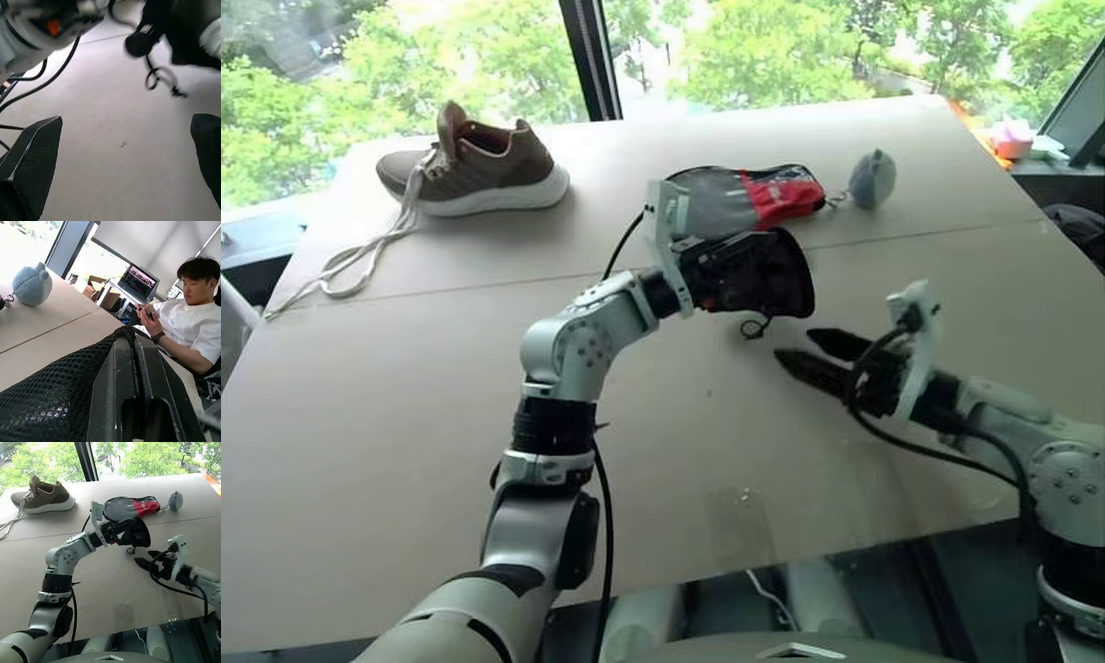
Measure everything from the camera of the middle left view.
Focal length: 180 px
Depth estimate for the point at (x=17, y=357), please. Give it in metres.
0.251 metres
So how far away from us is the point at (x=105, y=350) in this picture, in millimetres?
105 millimetres
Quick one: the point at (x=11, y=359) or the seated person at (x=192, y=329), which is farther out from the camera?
The seated person at (x=192, y=329)
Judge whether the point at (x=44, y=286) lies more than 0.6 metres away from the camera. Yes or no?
No
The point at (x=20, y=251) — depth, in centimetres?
64.3 centimetres
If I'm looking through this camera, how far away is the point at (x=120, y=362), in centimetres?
6.9 centimetres
